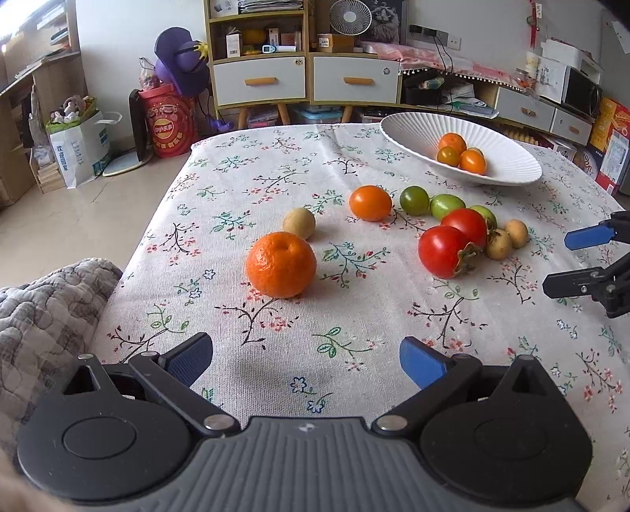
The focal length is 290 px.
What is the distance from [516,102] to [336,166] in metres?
1.444

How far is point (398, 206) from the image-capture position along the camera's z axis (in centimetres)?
26.4

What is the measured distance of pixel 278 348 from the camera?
0.162m

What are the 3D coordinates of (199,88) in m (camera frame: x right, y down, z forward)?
(-0.459, -0.779, 1.031)

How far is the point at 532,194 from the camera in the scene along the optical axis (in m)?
0.292

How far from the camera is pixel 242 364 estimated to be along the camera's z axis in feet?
0.505

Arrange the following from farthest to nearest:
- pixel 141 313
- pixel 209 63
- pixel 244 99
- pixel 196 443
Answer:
pixel 244 99 > pixel 209 63 > pixel 141 313 > pixel 196 443

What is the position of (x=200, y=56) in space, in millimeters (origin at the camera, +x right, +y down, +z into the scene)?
(-431, -871, 906)

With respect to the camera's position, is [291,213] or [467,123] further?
[467,123]

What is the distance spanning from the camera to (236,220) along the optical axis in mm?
251

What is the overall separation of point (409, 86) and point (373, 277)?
3.932 feet

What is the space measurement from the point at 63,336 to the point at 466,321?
10.35 inches

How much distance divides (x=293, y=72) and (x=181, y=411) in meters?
1.209

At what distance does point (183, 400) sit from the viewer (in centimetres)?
6.7

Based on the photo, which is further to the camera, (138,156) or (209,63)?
(138,156)

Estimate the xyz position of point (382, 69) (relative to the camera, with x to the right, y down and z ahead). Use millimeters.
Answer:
(313, -815, 967)

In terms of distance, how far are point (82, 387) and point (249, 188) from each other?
252mm

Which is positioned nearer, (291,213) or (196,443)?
(196,443)

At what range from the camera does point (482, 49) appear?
3.416 ft

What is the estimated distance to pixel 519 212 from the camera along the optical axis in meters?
0.254

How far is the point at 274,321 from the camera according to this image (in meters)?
0.176

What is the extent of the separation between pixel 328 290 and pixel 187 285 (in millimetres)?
99

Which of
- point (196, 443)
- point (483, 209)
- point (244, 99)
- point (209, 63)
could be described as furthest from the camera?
point (244, 99)
